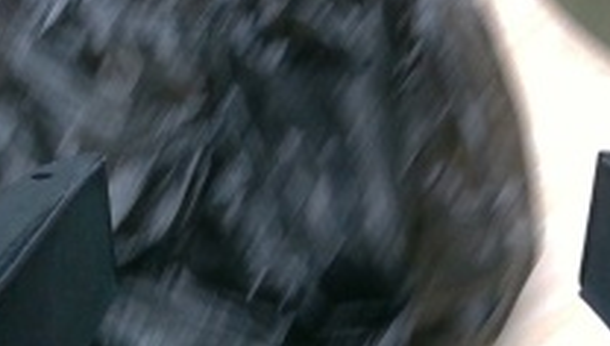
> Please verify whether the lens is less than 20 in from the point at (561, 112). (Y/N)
Y.
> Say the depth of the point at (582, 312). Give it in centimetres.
Roughly 16.6 cm.
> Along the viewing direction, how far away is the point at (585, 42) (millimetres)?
Roughly 216 mm.
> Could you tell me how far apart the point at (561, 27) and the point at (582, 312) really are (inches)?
Roughly 4.1 in.
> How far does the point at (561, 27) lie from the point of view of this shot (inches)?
Roughly 8.7 in.
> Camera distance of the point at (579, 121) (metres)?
Roughly 0.198 m.
